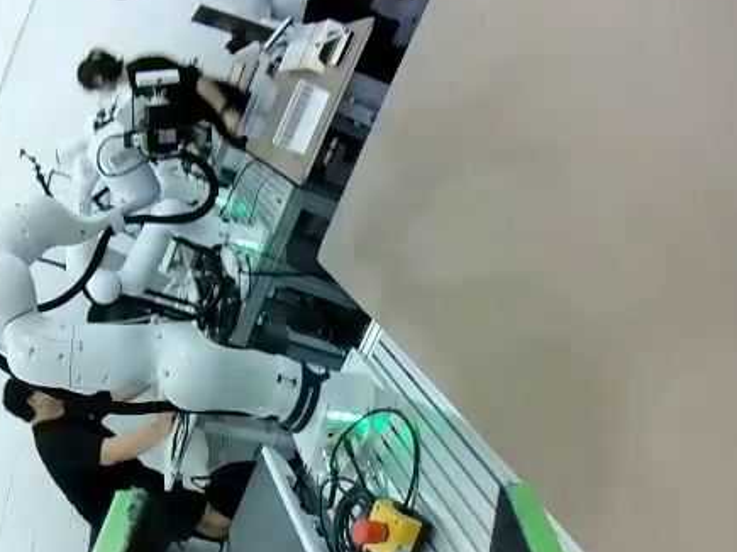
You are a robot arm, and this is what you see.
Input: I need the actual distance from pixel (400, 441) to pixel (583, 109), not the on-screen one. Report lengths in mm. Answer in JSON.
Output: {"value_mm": 609}
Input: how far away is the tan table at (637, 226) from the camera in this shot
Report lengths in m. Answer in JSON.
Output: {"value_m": 0.532}
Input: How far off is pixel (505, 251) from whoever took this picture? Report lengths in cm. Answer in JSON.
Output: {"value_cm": 69.6}
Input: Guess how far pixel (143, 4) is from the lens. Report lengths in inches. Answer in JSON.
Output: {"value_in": 133.4}
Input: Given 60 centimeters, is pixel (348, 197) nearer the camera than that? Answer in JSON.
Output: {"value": false}
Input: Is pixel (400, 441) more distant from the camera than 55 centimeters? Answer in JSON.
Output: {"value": true}
